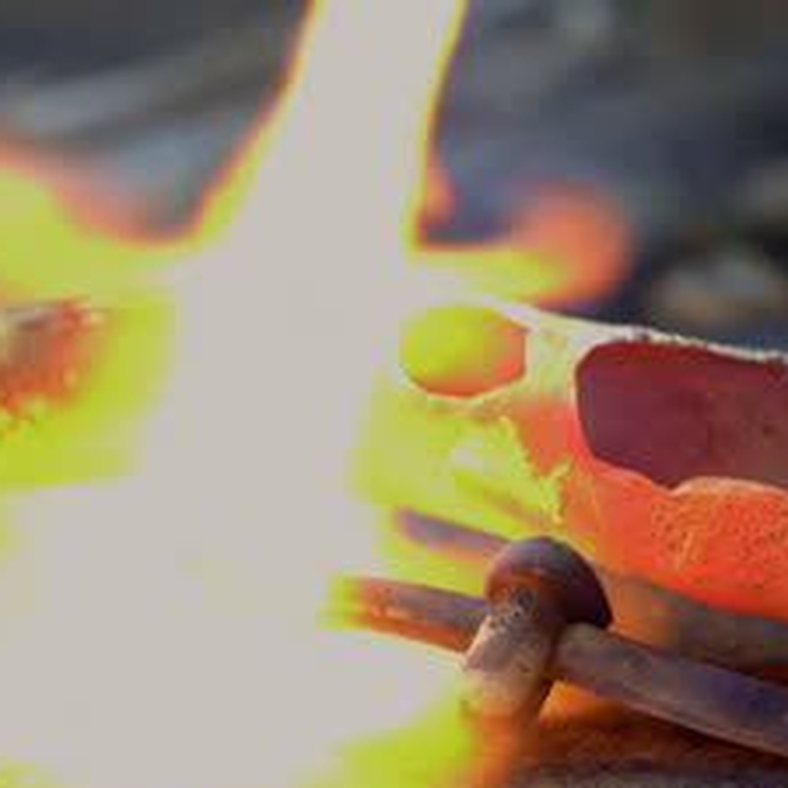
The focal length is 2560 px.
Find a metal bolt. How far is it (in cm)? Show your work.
Position in the image: (527, 628)
Opposite edges: (485, 719), (565, 544)
Span in pixels = sqrt((565 - 485)^2 + (719 - 544)^2) = 192 px
Actual span: about 2.7 cm
Distance from the camera = focal length * actual span / span in pixels = 2560 * 2.7 / 192 = 36.0 cm
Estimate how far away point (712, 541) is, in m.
0.38
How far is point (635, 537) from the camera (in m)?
0.39
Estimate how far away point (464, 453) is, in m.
0.41
